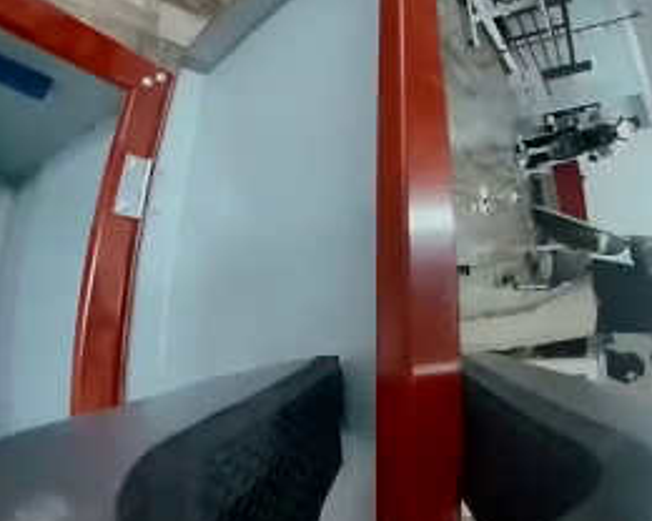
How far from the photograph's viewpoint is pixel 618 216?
4180mm

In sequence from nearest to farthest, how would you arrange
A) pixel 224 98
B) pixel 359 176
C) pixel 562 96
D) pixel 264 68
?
pixel 359 176 < pixel 264 68 < pixel 224 98 < pixel 562 96

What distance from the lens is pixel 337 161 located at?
12.3 cm

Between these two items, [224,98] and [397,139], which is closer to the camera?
[397,139]

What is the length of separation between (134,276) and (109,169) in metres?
0.064

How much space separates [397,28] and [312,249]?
7.5 centimetres

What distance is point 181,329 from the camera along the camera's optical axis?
0.605ft

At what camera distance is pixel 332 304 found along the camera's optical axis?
121mm

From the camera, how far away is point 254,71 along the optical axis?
17.0cm

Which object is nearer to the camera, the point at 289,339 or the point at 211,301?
the point at 289,339

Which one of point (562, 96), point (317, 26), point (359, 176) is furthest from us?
point (562, 96)

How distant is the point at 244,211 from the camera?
0.158 m

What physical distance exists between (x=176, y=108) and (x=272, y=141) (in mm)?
110

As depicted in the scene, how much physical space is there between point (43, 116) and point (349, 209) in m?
0.338

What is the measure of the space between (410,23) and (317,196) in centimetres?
6.3

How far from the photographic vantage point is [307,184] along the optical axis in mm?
132

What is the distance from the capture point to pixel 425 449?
80 millimetres

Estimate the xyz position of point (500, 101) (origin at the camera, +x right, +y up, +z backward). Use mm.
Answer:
(1916, 1722, -3637)

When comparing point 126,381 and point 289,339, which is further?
point 126,381

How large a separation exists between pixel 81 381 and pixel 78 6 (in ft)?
2.546

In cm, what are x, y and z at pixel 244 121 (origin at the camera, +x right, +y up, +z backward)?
(-3.9, 6.3, -16.7)

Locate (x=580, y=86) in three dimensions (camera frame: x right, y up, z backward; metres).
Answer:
(3.672, 2.419, -4.325)

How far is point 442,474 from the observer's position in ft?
0.266
